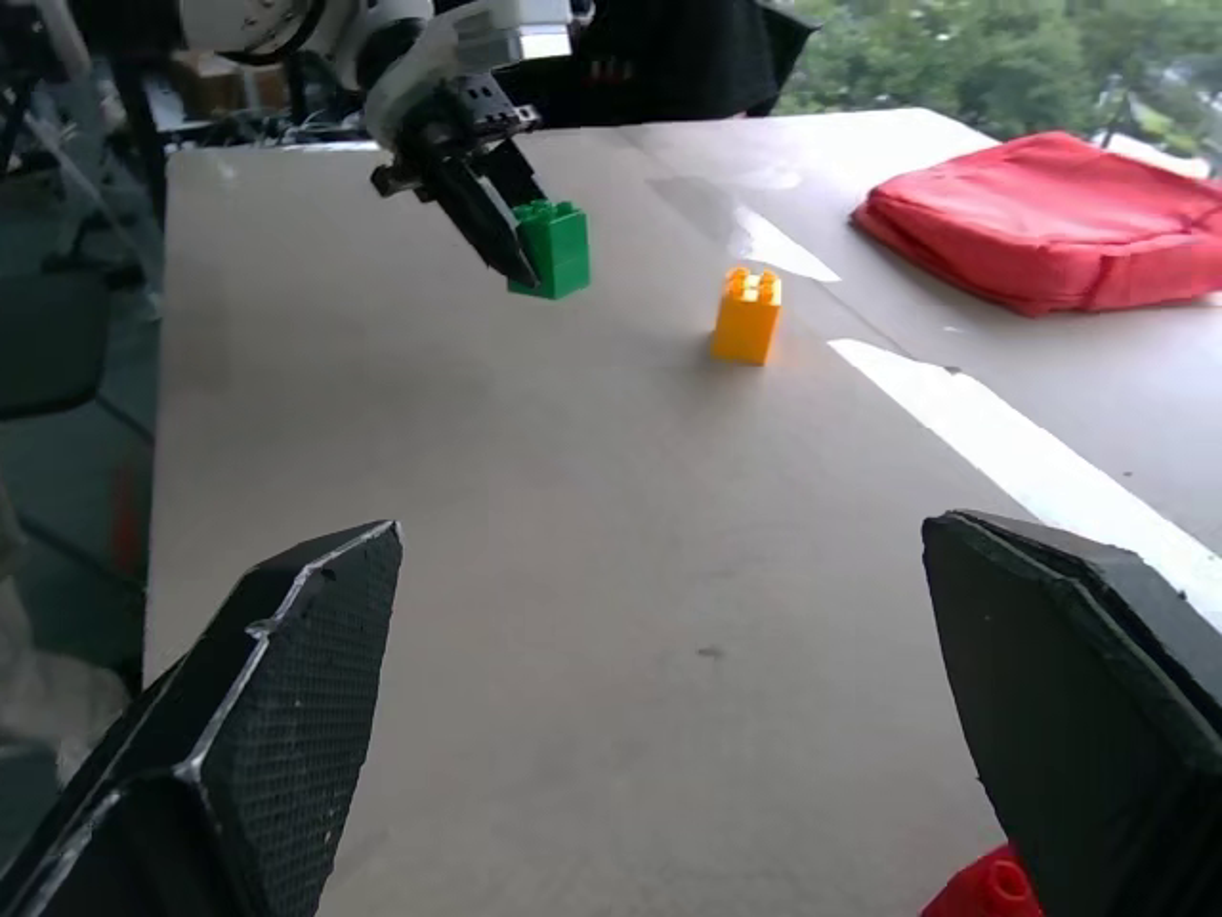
### check: width of the yellow studded plastic cube < 70 millimeters? Yes or no?
Yes.

### distance from camera to the yellow studded plastic cube? Answer in a sentence.
The yellow studded plastic cube sits about 394 millimeters away.

### Roughly how long would you say the yellow studded plastic cube is? Answer in a sentence.
I'd guess 46 millimeters.

